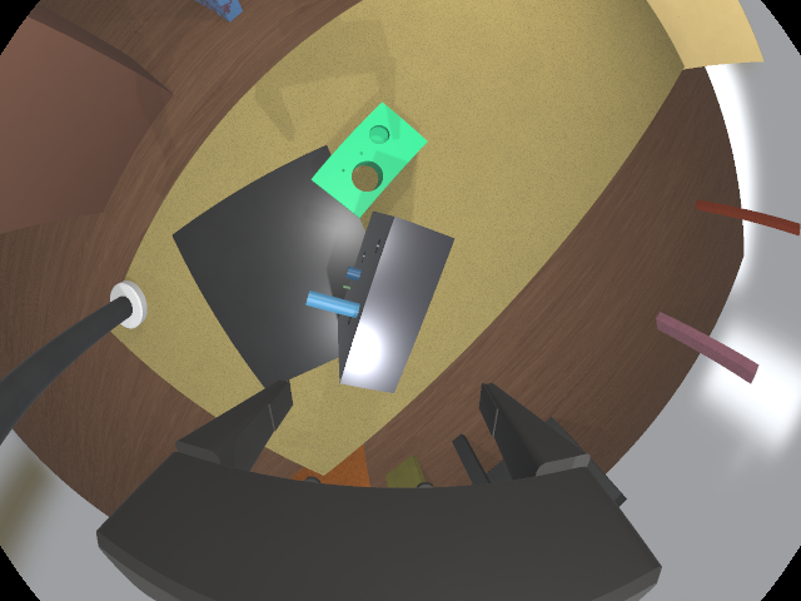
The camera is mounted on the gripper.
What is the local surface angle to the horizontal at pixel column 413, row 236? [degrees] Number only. 0
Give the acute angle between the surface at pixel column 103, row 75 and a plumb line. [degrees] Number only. 0
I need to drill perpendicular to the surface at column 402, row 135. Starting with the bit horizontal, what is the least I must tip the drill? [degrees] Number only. 90
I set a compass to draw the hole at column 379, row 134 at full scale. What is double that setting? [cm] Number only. 2.9
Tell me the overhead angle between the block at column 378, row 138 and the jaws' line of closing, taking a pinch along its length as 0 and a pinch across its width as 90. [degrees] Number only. 49
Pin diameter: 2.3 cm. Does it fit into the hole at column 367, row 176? yes
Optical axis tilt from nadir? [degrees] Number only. 22
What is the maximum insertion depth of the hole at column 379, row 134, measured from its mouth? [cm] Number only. 1.1
